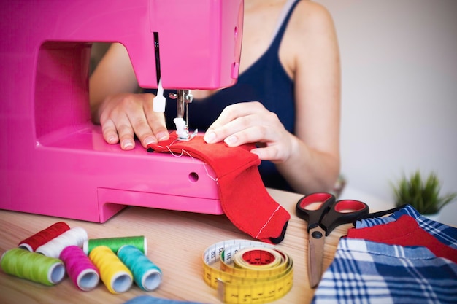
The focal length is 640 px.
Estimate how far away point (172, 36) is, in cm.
62.9
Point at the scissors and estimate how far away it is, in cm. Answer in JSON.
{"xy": [325, 224], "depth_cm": 65.0}
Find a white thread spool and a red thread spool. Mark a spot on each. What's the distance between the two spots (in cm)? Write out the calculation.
White thread spool: at (63, 242), depth ≈ 58.4 cm
Red thread spool: at (44, 236), depth ≈ 59.5 cm
Difference in the image plane ≈ 2.2 cm
Depth difference = 59.5 − 58.4 = 1.1 cm
Total distance = √(difference in the image plane² + depth difference²) = √(2.2² + 1.1²) = 2.5 cm
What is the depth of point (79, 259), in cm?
55.0
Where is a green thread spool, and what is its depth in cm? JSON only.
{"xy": [116, 243], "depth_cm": 57.8}
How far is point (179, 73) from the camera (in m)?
0.638
